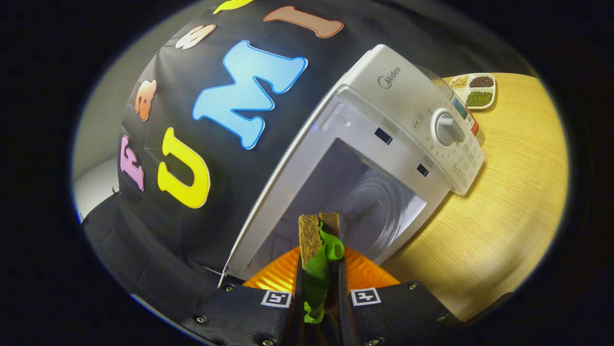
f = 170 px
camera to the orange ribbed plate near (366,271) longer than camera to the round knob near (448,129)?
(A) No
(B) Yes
A
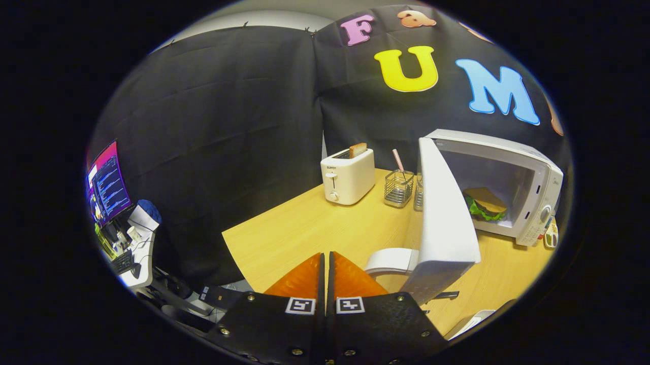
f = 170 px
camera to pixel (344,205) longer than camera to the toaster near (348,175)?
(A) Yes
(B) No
A
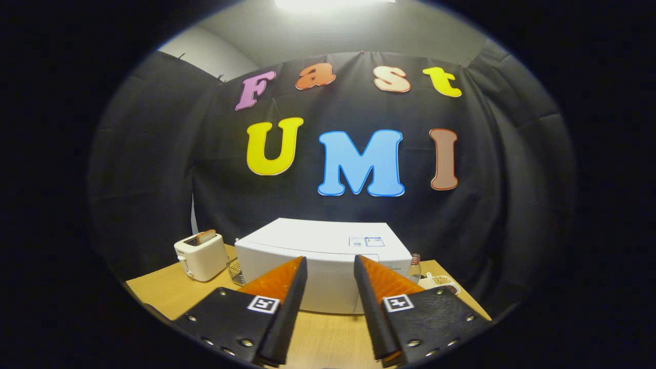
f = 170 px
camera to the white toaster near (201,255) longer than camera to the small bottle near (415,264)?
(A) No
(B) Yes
B
